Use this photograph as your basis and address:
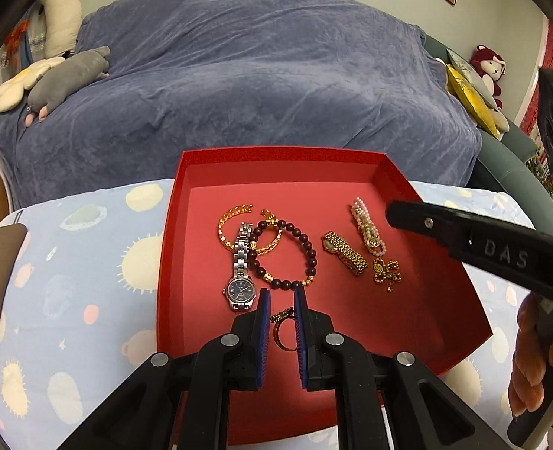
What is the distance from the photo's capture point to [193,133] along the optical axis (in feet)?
1.954

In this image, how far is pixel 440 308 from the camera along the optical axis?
0.171 m

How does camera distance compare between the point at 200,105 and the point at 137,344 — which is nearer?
the point at 137,344

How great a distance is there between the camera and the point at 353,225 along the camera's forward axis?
0.236m

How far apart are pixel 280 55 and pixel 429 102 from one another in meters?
0.692

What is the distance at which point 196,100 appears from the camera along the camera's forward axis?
1.791 feet

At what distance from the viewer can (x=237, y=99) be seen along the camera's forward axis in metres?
0.571

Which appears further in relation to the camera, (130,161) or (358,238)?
(130,161)

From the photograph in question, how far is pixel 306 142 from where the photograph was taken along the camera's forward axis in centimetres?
66.8

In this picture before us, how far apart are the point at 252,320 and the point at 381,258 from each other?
0.168m

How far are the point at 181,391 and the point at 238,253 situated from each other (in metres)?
0.132

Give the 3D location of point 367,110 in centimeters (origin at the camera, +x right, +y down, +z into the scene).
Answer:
(29.4, -38.2, 64.9)

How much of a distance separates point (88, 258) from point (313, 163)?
265 mm

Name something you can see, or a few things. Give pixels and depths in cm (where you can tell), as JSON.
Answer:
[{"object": "gold chain", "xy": [386, 272]}, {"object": "gold ring", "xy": [280, 333]}, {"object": "blue-covered sofa", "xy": [264, 82], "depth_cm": 58.3}, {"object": "amber bangle", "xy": [231, 213]}, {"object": "gold watch", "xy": [344, 252], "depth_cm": 20.2}, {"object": "red plush", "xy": [488, 69]}]

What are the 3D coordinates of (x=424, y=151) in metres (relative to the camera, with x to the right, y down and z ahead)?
(0.584, -0.304, 0.746)

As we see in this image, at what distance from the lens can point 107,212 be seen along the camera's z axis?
0.213 meters

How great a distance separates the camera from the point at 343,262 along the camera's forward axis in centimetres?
20.3

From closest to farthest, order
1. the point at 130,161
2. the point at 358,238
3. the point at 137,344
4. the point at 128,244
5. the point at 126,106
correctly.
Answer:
the point at 137,344, the point at 128,244, the point at 358,238, the point at 126,106, the point at 130,161
